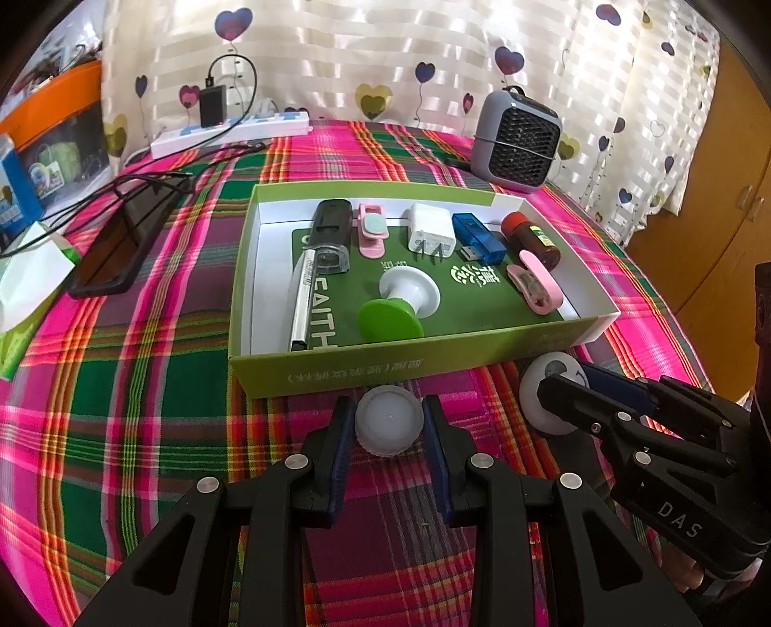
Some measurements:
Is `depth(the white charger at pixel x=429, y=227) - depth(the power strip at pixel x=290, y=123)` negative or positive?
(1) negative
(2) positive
1

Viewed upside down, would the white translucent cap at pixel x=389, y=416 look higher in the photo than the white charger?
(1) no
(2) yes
2

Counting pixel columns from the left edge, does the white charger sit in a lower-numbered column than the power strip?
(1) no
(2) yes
1

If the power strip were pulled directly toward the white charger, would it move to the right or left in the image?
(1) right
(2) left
1

